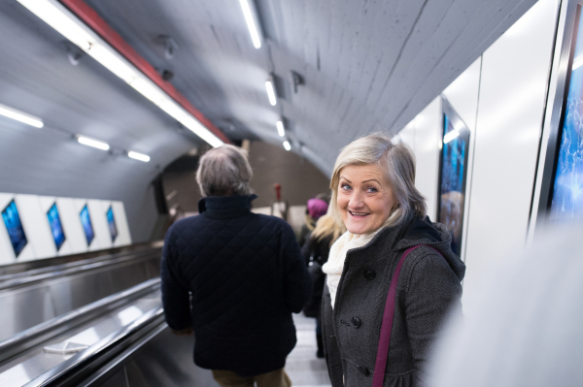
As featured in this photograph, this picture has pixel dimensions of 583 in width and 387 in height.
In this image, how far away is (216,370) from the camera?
2045mm

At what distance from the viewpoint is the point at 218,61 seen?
5723 millimetres

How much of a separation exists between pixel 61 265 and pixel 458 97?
718 centimetres

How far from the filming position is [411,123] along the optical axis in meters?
3.27

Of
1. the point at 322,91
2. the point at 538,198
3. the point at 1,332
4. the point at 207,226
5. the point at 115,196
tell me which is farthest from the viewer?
the point at 115,196

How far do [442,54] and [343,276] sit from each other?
200 cm

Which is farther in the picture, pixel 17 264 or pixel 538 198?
pixel 17 264

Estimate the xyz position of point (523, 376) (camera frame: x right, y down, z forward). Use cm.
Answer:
(20, 16, 27)

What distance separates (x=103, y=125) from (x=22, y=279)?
172 inches

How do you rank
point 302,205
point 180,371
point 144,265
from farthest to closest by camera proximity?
1. point 302,205
2. point 144,265
3. point 180,371

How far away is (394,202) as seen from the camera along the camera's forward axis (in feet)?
3.81

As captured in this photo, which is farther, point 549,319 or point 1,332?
point 1,332

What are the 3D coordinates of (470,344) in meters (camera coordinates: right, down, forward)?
(0.18, 0.15, 0.31)

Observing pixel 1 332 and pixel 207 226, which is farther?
pixel 1 332

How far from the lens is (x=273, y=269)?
188 cm

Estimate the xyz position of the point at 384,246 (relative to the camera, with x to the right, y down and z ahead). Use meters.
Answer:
(0.32, 0.19, 1.08)

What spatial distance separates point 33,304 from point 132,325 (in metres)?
2.58

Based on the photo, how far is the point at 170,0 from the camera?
3977mm

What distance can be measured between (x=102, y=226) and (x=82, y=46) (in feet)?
19.9

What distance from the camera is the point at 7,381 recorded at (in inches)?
73.9

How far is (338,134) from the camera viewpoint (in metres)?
6.25

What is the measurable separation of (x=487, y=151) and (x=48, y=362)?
3041mm

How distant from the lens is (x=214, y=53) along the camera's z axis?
5.39 meters
